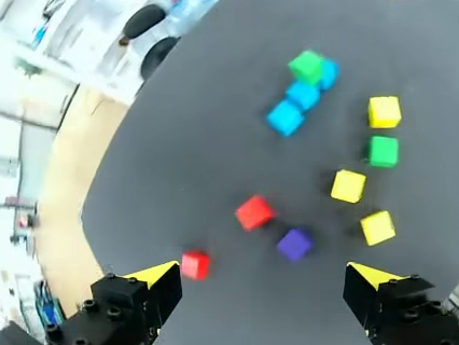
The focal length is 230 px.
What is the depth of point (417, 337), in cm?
4.2
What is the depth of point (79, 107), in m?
2.042
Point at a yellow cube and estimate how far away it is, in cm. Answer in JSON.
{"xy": [378, 229], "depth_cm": 22.4}
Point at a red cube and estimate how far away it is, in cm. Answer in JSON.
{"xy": [254, 212], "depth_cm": 27.8}
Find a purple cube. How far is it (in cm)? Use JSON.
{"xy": [295, 243], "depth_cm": 25.5}
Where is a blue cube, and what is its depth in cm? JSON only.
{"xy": [286, 118], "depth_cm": 27.8}
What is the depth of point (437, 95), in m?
0.233
